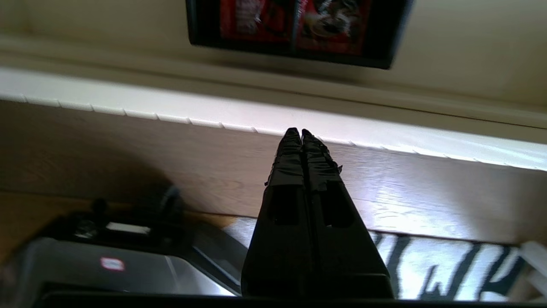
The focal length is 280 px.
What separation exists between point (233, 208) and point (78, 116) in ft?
1.395

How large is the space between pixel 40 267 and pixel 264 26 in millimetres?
531

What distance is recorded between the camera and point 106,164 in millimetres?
672

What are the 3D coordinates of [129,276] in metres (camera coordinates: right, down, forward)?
(-0.238, 0.199, 0.448)

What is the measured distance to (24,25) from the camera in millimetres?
246

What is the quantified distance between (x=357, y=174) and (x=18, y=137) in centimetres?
82.5

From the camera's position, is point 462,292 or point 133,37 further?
point 462,292

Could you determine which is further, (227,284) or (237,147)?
(237,147)

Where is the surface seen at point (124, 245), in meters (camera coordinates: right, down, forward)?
(-0.252, 0.151, 0.457)

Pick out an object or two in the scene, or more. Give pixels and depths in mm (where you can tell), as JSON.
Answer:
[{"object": "striped rug", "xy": [449, 269], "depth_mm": 750}, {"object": "box", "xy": [298, 25]}]

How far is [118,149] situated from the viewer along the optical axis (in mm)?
660

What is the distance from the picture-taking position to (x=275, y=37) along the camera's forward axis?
10.48 inches

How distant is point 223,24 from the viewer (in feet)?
0.876

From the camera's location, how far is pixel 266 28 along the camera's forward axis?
26.7 cm

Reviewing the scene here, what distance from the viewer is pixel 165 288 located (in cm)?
44.2

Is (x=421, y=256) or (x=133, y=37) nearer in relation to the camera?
(x=133, y=37)

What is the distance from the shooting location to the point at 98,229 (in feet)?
1.618

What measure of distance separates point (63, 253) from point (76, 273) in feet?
0.134
